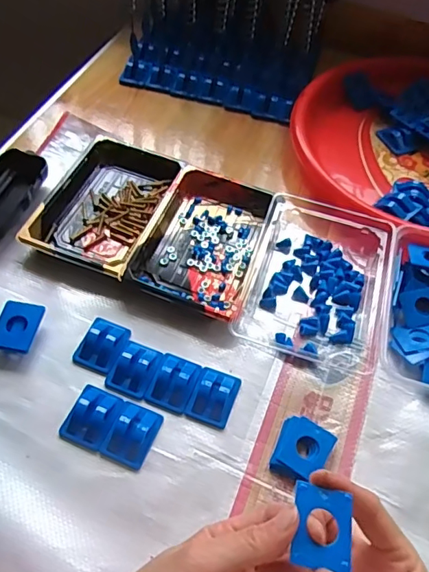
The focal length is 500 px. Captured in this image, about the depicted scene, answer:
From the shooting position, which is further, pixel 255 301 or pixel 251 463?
pixel 255 301

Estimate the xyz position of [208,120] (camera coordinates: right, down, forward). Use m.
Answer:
(-0.008, -0.205, 0.622)

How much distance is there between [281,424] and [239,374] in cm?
5.3

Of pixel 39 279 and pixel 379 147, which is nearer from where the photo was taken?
pixel 39 279

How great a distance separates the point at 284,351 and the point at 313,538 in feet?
0.611

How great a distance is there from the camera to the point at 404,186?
1.827 feet

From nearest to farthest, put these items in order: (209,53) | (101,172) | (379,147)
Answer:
(101,172)
(379,147)
(209,53)

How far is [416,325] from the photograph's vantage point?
0.455 meters

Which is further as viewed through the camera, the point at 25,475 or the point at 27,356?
the point at 27,356

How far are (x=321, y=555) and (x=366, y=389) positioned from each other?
0.185 meters

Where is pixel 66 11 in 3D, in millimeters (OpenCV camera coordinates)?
(-421, -780, 1414)

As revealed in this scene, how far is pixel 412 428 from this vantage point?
16.02 inches

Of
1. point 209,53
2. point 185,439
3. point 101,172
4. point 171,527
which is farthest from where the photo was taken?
point 209,53

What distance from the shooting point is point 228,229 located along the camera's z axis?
20.06 inches

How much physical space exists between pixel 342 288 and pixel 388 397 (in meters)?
0.108

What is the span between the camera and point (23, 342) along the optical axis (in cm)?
40.8

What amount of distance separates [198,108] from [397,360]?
39.3 cm

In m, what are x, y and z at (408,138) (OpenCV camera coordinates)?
(0.230, -0.176, 0.599)

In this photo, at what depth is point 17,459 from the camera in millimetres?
370

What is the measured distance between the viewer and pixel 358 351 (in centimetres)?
44.3

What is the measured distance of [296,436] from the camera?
38.5 centimetres

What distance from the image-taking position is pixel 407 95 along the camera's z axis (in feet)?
2.126

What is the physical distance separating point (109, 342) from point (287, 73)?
42.4 cm
